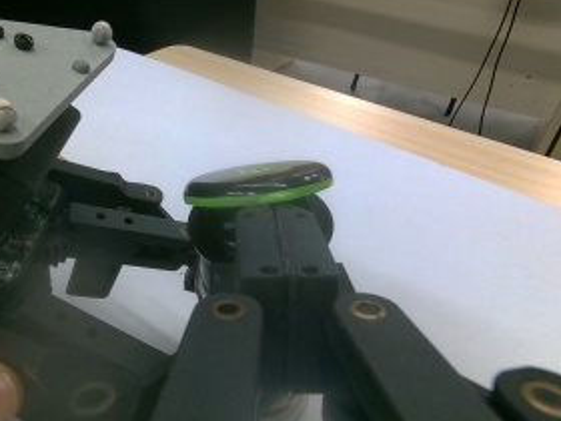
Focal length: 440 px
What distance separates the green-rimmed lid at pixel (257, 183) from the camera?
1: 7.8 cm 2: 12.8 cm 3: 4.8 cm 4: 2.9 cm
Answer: 2
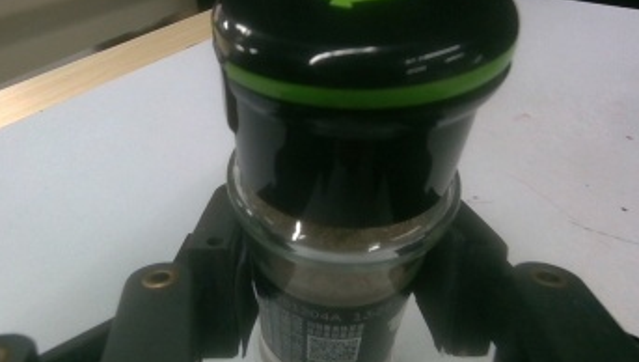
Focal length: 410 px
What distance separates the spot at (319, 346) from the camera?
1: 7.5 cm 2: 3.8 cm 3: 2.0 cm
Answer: 1
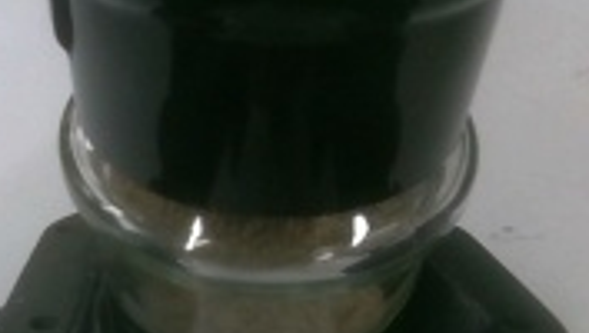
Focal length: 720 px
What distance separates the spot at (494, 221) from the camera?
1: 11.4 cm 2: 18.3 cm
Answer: 2
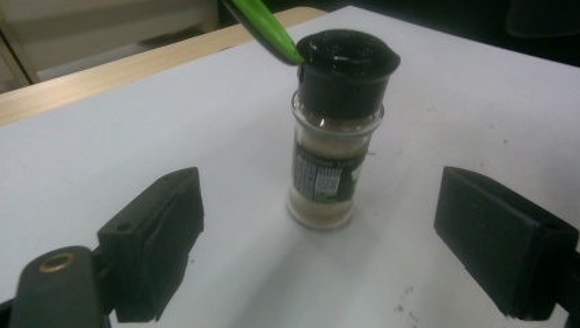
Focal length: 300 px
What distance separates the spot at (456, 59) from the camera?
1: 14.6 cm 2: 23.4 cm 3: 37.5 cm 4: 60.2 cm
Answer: 3
